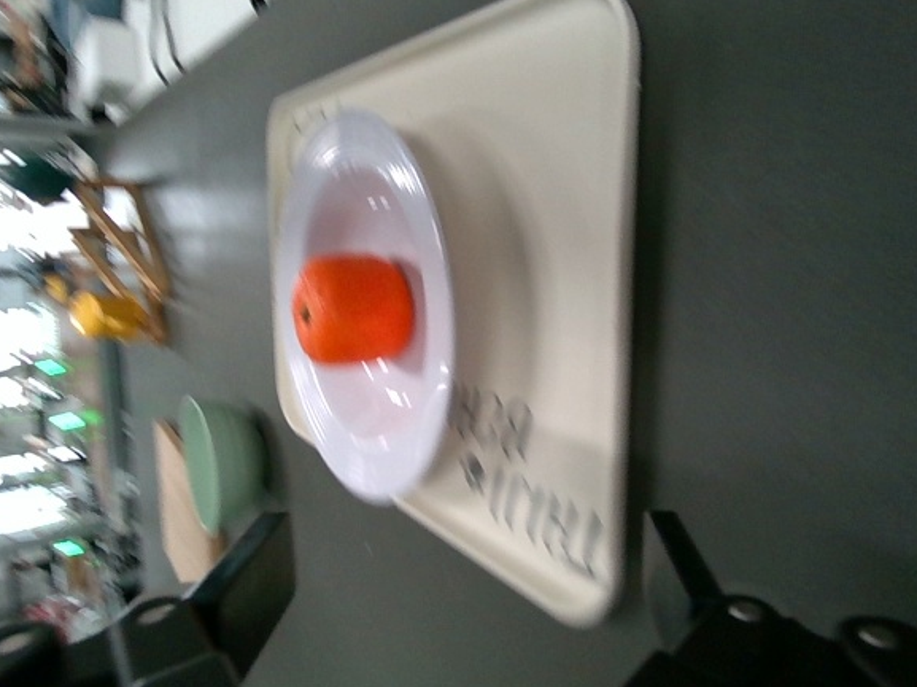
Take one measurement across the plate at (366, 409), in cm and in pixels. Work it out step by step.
Physical span ≈ 23.3 cm
Edge pixels: (358, 111), (370, 499)
Apparent span = sqrt((370 - 358)^2 + (499 - 111)^2) = 388 px
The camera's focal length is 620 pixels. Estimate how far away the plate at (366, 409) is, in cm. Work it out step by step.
Distance = focal length * physical span / apparent span = 620 * 23.3 / 388 = 37.2 cm
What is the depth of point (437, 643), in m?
0.382
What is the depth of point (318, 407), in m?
0.441
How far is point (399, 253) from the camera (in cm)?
36.9
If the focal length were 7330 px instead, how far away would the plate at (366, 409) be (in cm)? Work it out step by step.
Distance = focal length * physical span / apparent span = 7330 * 23.3 / 388 = 440.2 cm
